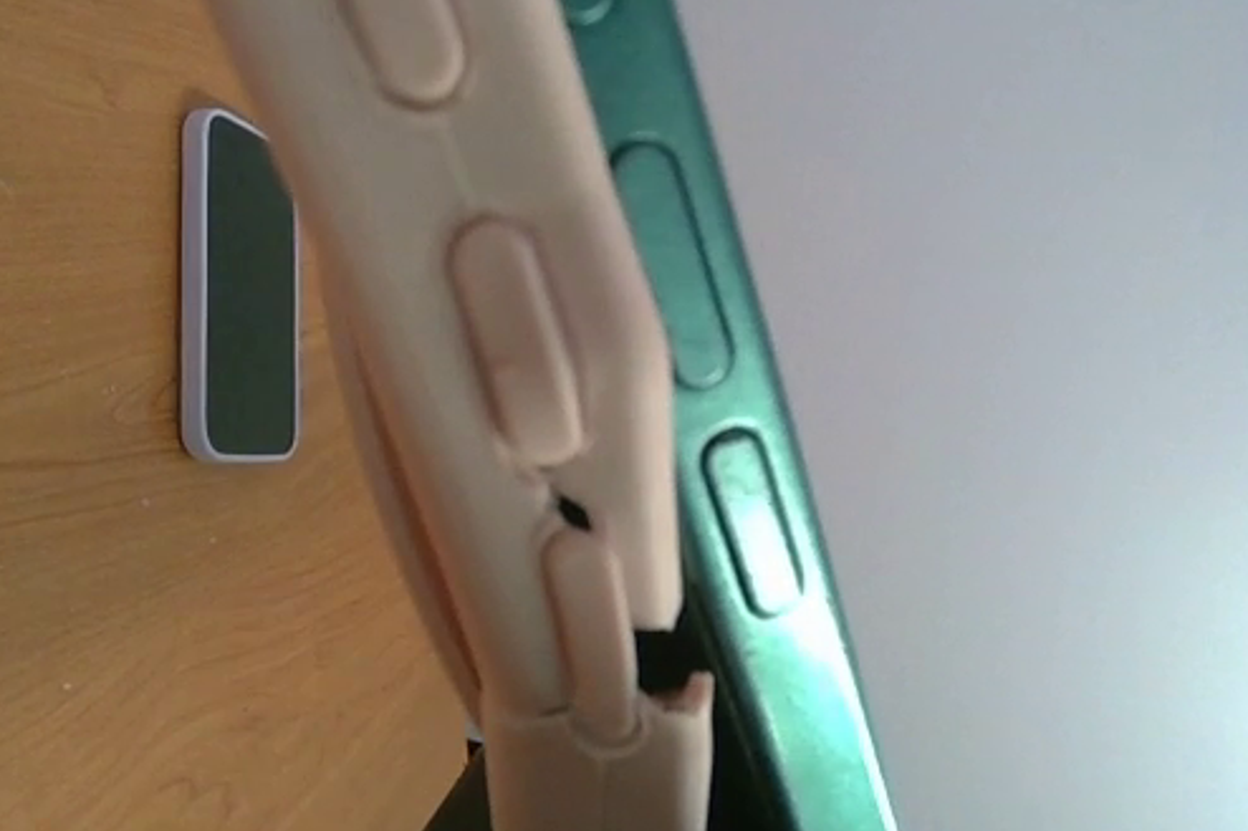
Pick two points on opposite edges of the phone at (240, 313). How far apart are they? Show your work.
Real size ≈ 15.3 cm
Edge pixels: (240, 117), (240, 463)
Size in pixels = 463 - 117 = 346 px
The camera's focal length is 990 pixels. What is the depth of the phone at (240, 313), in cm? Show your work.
Distance = focal length · real size / size in pixels = 990 · 15.3 / 346 = 43.8 cm
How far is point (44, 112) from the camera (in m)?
0.339
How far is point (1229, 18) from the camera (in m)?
0.579
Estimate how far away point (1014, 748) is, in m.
0.692
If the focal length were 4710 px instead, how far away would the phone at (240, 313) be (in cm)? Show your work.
Distance = focal length · real size / size in pixels = 4710 · 15.3 / 346 = 208.3 cm
